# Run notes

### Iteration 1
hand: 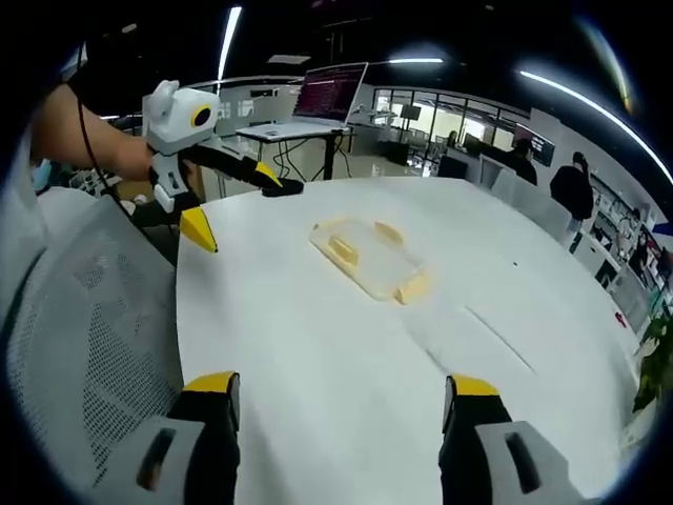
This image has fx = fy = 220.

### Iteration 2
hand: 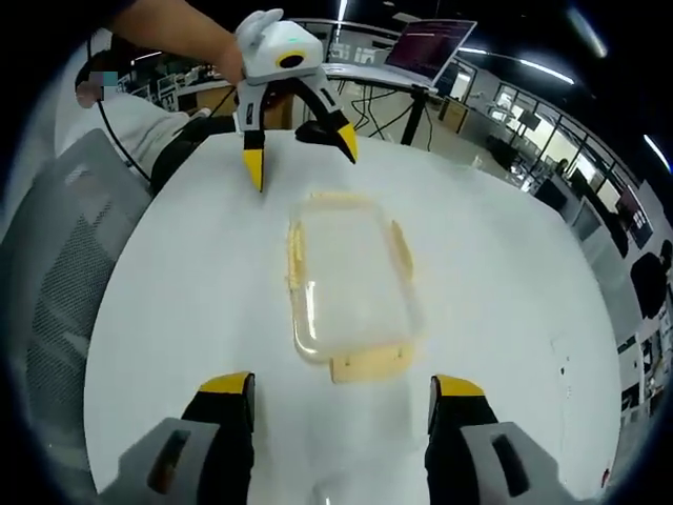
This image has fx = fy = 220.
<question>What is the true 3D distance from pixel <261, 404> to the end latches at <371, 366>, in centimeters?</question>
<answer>About 8.7 centimeters.</answer>
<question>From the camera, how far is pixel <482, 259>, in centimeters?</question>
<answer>About 25.1 centimeters.</answer>
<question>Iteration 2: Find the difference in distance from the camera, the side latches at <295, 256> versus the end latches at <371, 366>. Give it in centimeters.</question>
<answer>About 2.8 centimeters.</answer>
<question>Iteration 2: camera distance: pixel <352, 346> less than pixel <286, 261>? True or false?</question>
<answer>True.</answer>
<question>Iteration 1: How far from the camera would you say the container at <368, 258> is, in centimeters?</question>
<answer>About 32.8 centimeters.</answer>
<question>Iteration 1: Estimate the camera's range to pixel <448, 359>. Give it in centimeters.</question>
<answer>About 20.6 centimeters.</answer>
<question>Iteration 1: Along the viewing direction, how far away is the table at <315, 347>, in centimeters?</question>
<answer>About 21.0 centimeters.</answer>
